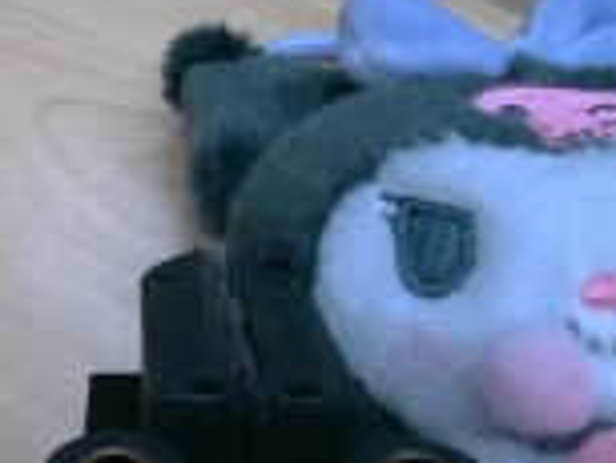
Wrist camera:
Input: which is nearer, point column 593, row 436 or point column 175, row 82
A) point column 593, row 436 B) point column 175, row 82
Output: A
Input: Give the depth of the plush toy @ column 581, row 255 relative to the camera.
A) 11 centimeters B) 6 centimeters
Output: A
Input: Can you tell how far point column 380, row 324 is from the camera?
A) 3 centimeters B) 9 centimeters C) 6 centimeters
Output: B
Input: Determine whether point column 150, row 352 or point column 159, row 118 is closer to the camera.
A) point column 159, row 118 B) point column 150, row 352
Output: B
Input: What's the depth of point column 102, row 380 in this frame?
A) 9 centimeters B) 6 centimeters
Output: A
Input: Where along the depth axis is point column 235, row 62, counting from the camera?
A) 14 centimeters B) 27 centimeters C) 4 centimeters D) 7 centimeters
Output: A
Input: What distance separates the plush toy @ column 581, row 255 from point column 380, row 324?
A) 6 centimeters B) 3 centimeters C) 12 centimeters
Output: B
